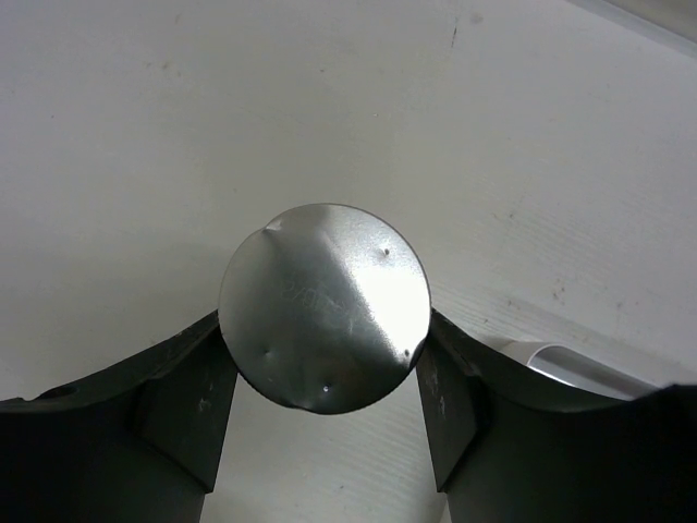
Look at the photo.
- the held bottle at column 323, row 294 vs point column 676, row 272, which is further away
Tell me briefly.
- Point column 676, row 272 is further.
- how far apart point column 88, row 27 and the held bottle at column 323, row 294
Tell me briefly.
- The distance is about 284 mm.
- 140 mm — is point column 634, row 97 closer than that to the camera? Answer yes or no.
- No.
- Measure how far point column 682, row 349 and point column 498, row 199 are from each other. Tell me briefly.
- Around 156 mm, point to point.
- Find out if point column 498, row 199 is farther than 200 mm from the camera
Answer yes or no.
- Yes.
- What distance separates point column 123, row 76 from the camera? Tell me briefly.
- Its depth is about 273 mm.
